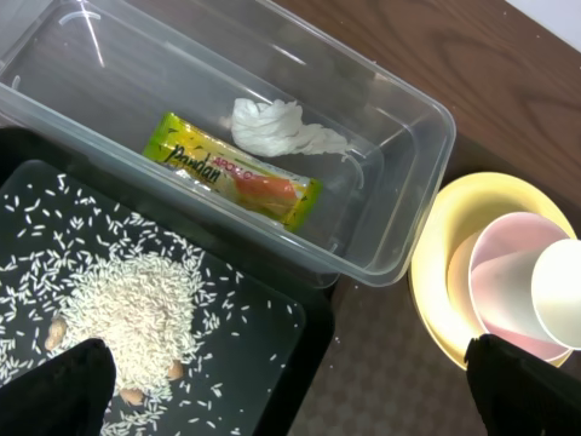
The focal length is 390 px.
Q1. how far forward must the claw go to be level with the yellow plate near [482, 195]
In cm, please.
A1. 26.8 cm

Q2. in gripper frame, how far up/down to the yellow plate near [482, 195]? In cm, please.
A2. down: 7.0 cm

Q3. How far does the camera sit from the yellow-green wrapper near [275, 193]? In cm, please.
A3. 31.0 cm

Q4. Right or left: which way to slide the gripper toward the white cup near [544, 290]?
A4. right

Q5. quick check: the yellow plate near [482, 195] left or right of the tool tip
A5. right

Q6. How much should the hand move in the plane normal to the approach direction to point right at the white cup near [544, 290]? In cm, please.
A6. right: 17.9 cm; down: 9.2 cm

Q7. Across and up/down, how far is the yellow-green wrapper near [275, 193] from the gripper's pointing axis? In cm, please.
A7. left: 1.0 cm; down: 4.6 cm

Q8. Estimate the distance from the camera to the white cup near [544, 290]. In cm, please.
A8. 27.2 cm

